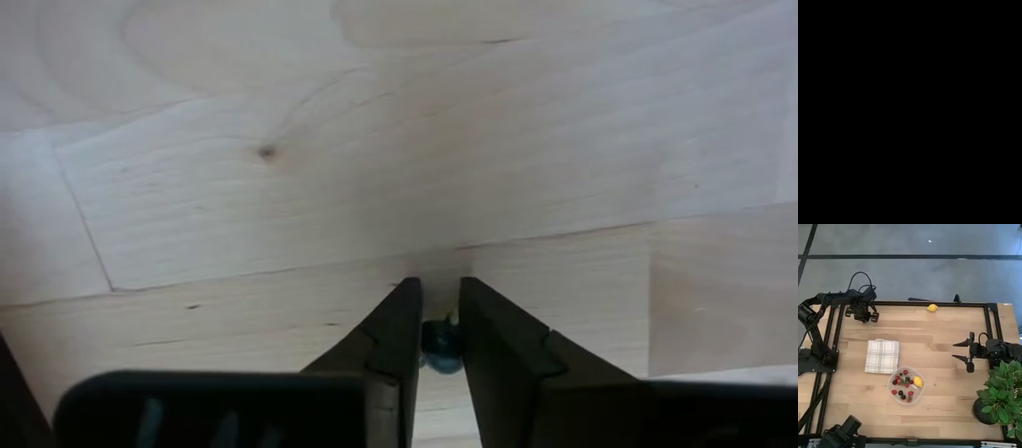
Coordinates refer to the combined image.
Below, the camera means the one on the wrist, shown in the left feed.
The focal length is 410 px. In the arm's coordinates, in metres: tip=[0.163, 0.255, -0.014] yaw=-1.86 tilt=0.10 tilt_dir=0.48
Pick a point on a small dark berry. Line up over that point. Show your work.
Small dark berry: at (439, 345)
Spot straight below the gripper: (440, 298)
Offset right in the image ~ 0.000 m
Offset up in the image ~ -0.008 m
Image right, in the arm's axes = (cos(yaw), sin(yaw)) = (cos(-1.86), sin(-1.86)) = (-0.285, -0.958)
Image up, in the arm's axes = (-sin(yaw), cos(yaw)) = (0.958, -0.285)
Move = offset right * image right + offset up * image up = 0.000 * (-0.285, -0.958) + (-0.008) * (0.958, -0.285) = (-0.008, 0.002) m
New position = tip + move = (0.163, 0.255) + (-0.008, 0.002) = (0.155, 0.257) m
Distance to move = sqrt((-0.008)**2 + 0.002**2) = 0.008 m
Lined up to begin with (within 0.02 m)? 0.008 < 0.02, so yes
